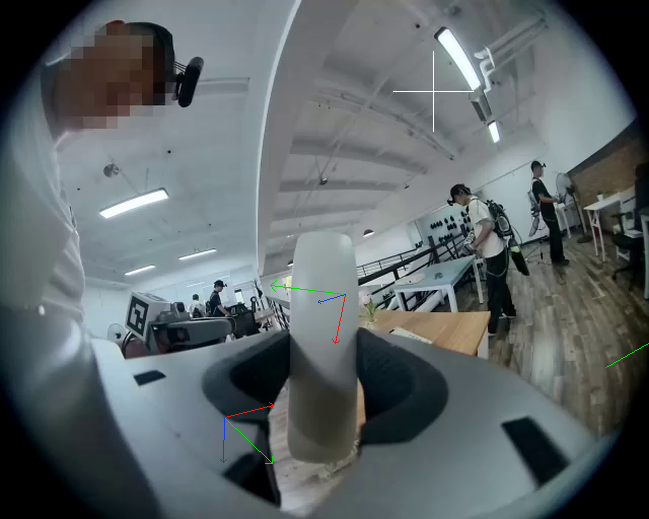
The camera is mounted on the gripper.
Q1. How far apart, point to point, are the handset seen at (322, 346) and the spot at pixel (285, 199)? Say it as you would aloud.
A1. four hundred seventy-nine centimetres

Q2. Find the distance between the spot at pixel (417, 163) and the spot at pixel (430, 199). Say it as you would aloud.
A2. one hundred thirty-six centimetres

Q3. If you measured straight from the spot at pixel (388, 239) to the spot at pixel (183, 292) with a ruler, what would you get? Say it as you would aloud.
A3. eight hundred three centimetres

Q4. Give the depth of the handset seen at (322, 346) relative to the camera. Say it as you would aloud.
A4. nine centimetres

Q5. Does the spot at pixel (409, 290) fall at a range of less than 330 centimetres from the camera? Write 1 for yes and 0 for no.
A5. 1

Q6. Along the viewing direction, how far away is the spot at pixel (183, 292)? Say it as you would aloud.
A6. three hundred ninety-six centimetres

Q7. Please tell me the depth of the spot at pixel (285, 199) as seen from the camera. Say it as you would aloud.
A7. four hundred thirty-eight centimetres

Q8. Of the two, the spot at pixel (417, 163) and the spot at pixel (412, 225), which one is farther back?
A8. the spot at pixel (412, 225)

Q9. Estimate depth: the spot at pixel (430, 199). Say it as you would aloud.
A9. four hundred sixty-seven centimetres

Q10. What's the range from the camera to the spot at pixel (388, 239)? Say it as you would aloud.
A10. six hundred twenty-five centimetres

